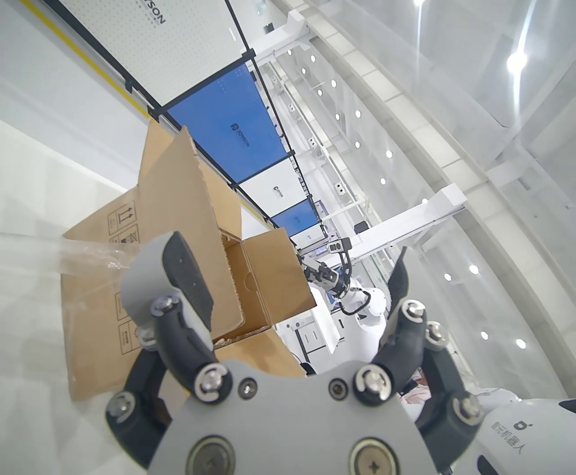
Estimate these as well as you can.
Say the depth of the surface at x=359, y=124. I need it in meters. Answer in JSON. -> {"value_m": 6.12}
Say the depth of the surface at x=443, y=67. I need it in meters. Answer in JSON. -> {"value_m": 3.89}
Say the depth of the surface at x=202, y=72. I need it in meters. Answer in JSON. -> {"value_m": 1.88}
